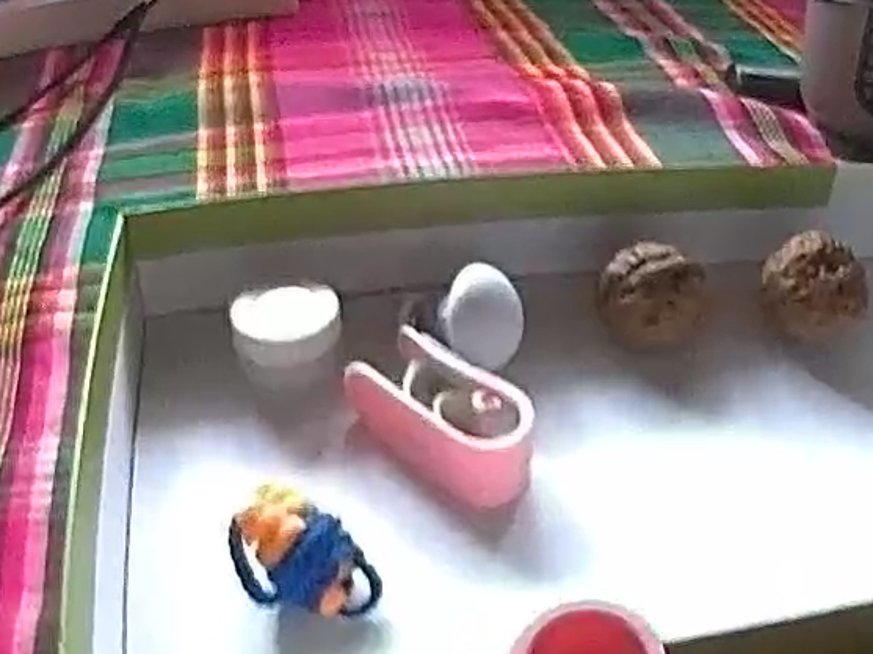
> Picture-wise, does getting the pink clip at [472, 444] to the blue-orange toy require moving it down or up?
down
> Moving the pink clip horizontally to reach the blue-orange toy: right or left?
left
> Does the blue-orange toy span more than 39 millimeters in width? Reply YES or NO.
NO
